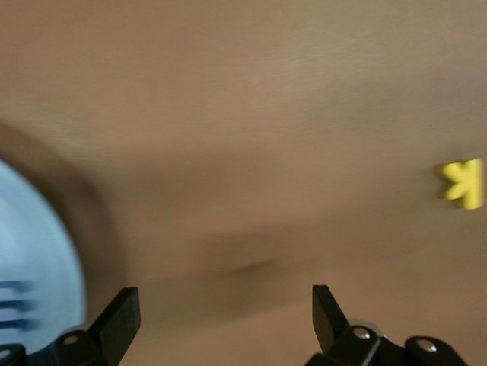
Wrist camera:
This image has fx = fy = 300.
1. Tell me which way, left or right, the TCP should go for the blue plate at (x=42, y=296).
Left
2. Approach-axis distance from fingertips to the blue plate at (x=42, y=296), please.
0.019 m
